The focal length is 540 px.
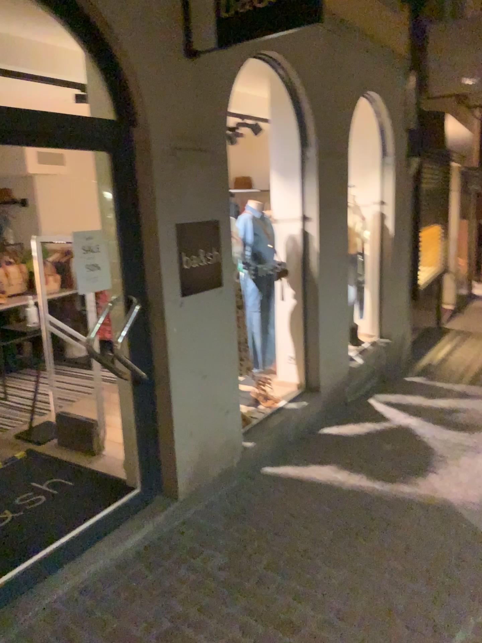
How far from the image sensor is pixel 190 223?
2.97 meters

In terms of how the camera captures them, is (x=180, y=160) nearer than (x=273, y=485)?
Yes

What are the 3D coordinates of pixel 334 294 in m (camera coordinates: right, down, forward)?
(0.81, -0.18, 4.64)

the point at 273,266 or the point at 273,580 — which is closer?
the point at 273,580

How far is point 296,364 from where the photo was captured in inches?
186

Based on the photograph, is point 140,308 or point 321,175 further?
point 321,175

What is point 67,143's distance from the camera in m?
2.39

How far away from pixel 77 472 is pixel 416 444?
2.52 m

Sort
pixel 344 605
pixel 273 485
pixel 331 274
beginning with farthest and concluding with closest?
pixel 331 274
pixel 273 485
pixel 344 605

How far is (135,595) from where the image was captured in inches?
94.8

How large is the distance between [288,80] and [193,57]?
4.17ft

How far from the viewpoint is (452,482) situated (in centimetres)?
353

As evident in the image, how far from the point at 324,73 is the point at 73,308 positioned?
265cm

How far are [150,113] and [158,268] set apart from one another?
77cm

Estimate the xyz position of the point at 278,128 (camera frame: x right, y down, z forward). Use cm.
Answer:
(31, -151, 433)

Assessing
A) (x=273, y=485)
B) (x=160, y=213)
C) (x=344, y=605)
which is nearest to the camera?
(x=344, y=605)

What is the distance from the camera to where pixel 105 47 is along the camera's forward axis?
250 cm

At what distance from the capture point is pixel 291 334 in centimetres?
463

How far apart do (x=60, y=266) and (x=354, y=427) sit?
2673 millimetres

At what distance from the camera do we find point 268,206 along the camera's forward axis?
452 cm

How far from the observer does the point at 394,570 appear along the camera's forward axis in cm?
259

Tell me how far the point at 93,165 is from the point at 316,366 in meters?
2.69

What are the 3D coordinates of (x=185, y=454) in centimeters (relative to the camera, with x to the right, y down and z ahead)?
(-32, 82, 312)
